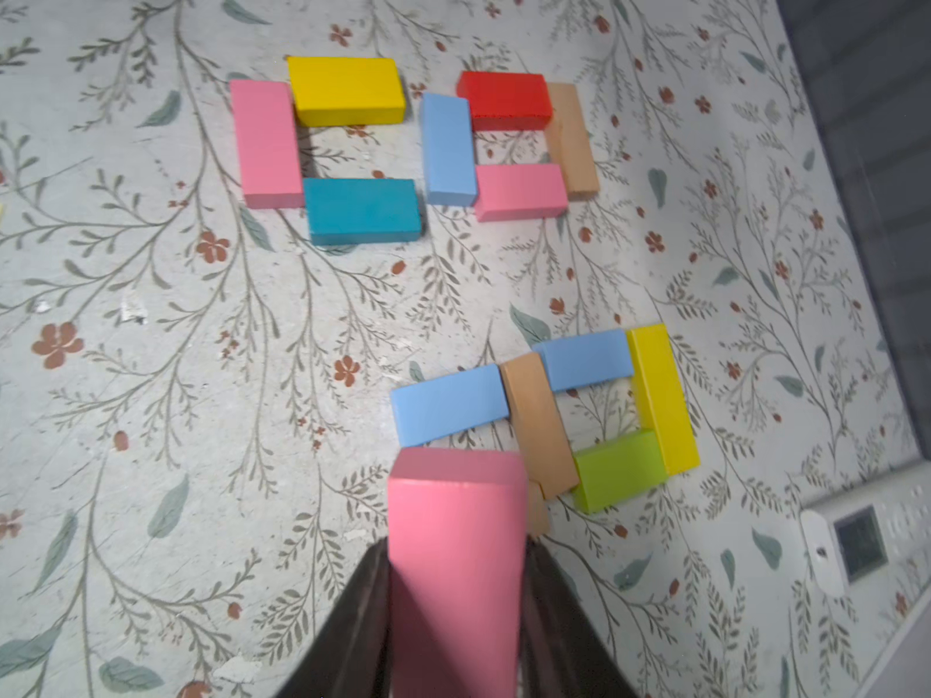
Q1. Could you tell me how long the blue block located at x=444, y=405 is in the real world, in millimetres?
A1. 61 mm

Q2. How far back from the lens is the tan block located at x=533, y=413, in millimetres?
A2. 223 mm

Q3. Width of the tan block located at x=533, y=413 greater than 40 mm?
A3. No

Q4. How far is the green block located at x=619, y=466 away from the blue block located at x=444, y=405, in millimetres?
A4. 113 mm

